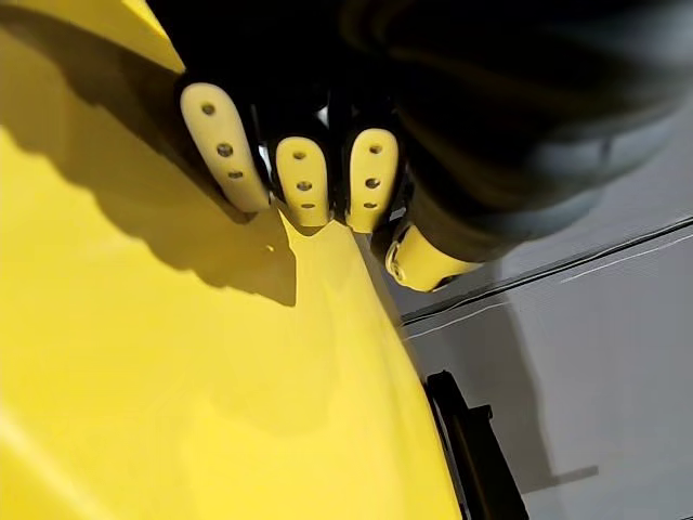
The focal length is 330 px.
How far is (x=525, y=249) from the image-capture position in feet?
2.60

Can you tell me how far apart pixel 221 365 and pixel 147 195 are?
4.5 cm

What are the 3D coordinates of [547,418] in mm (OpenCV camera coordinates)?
(569, 444, 967)

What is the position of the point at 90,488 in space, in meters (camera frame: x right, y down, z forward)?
(-0.049, 0.040, 0.059)

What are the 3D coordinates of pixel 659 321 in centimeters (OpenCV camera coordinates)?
(81.9, 14.0, 87.3)

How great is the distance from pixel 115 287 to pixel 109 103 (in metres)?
0.04

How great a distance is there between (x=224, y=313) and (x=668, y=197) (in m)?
1.04

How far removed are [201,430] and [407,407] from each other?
0.592 ft

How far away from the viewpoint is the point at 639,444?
1.01 m

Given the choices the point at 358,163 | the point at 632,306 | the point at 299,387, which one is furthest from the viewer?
the point at 632,306

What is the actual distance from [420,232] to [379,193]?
15 millimetres

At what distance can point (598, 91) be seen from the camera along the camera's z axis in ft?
0.14

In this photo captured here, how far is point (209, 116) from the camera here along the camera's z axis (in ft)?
0.24

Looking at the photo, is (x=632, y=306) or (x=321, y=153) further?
(x=632, y=306)

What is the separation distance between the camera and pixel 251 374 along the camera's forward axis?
0.09m

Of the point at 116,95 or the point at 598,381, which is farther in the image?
the point at 598,381

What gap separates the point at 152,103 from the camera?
82mm

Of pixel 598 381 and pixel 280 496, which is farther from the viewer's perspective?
pixel 598 381

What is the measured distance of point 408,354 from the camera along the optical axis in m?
0.35

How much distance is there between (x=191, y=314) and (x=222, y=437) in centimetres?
3.3

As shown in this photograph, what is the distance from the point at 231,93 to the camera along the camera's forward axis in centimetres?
7.0

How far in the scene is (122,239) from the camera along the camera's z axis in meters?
0.06

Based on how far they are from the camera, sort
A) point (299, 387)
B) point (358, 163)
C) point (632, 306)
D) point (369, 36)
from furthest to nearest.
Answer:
1. point (632, 306)
2. point (299, 387)
3. point (358, 163)
4. point (369, 36)
